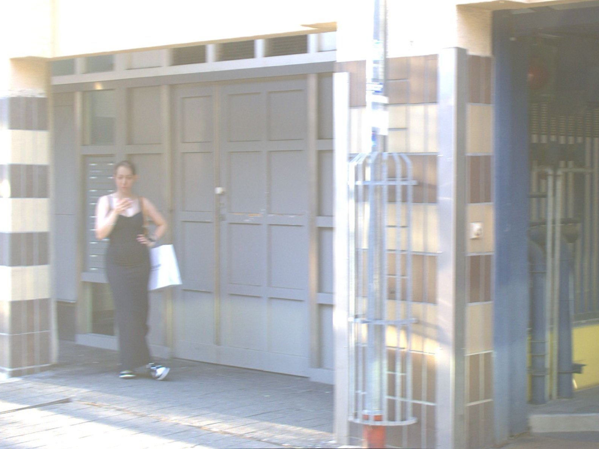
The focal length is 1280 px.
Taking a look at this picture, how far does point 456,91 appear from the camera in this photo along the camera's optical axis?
252 inches

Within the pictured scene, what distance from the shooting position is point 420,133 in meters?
6.51

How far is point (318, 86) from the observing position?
9027 mm

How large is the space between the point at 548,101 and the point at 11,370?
4.38 meters

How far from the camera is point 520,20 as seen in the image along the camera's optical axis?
6.60m

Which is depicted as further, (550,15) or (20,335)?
(20,335)

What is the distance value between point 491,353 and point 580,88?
6.25 feet

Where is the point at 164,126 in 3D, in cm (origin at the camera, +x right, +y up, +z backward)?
(-108, 78, -1029)

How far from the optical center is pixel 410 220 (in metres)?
6.55

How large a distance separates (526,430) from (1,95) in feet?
14.7

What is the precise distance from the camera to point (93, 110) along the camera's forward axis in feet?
35.8

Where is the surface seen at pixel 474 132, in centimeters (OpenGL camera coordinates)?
(87, 46, -635)

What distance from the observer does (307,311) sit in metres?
9.23

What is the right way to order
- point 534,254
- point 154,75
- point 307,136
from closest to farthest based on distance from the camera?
point 534,254
point 307,136
point 154,75

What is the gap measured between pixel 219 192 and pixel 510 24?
12.3ft

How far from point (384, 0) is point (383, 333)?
5.54 feet

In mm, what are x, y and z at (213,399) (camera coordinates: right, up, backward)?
(-568, -1151, -8479)

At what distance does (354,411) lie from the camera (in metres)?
8.17

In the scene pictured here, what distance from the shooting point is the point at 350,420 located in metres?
6.99

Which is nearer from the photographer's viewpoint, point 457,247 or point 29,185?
point 457,247

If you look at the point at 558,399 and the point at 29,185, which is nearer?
the point at 558,399

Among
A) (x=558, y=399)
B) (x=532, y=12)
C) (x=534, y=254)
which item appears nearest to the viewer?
(x=532, y=12)

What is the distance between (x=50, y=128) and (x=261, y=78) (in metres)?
1.57
